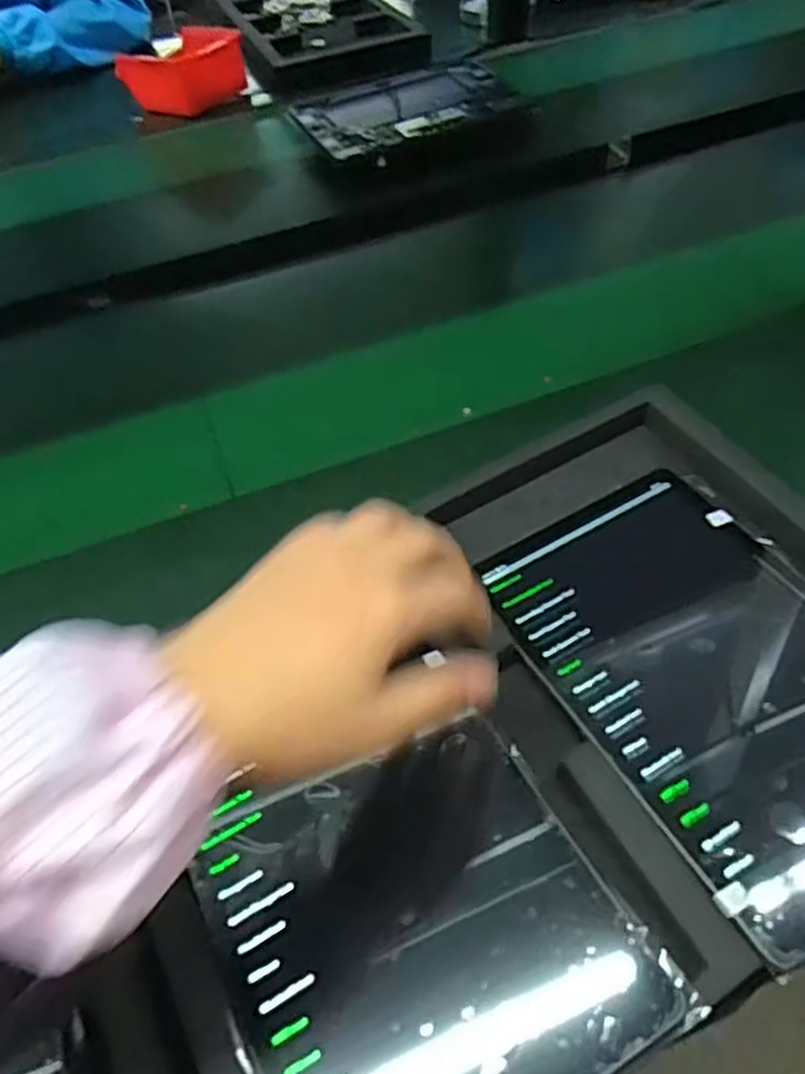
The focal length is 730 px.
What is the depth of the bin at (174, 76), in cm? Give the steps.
Endpoints: (114, 72), (246, 72)
Actual span ~ 17.3 cm
Span in the image = 246 - 114 = 132 px
Depth = focal length * actual span / span in the image = 730 * 17.3 / 132 = 95.7 cm
